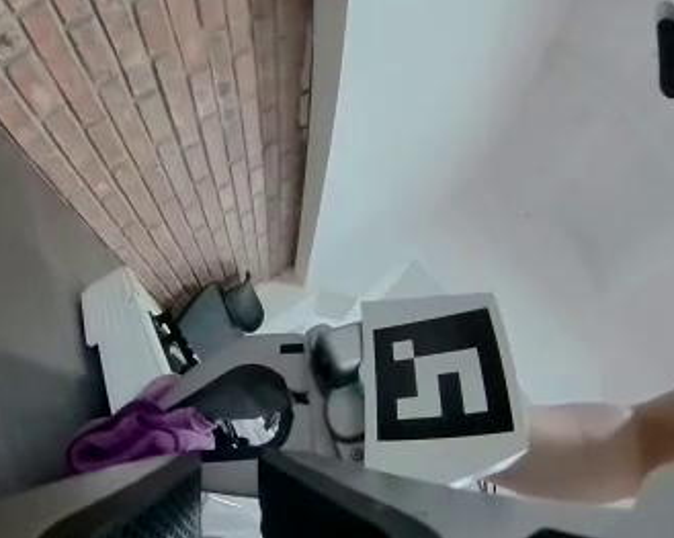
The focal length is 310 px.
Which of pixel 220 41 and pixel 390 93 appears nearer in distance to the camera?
pixel 220 41

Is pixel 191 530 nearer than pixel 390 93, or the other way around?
pixel 191 530

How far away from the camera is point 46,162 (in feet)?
1.357

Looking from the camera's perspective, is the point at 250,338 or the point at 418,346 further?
the point at 250,338

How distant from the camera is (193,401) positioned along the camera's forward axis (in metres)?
0.160

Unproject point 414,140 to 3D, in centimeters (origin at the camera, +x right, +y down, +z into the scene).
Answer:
(32.1, -50.2, 124.6)

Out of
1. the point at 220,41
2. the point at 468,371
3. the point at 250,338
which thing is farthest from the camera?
the point at 220,41

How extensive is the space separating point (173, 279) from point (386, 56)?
0.965 m

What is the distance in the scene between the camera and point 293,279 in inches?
67.57

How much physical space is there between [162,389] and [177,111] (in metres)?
0.648

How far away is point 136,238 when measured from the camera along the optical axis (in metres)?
0.746

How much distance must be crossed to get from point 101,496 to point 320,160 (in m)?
0.983

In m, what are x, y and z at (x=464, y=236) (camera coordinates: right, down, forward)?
(0.872, -0.226, 2.210)

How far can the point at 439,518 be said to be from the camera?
0.056m

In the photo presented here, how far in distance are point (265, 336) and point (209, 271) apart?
1.075 meters

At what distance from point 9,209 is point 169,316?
249 mm

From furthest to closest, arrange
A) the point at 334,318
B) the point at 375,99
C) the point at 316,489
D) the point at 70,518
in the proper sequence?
the point at 334,318
the point at 375,99
the point at 316,489
the point at 70,518

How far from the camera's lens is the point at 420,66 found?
2.900 ft

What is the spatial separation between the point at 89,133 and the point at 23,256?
37.7cm

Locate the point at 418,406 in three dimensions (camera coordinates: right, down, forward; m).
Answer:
(0.035, 0.053, 0.121)

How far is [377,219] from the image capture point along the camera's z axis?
1.667 meters

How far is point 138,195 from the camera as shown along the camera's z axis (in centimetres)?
65.6

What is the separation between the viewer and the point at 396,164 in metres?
1.298
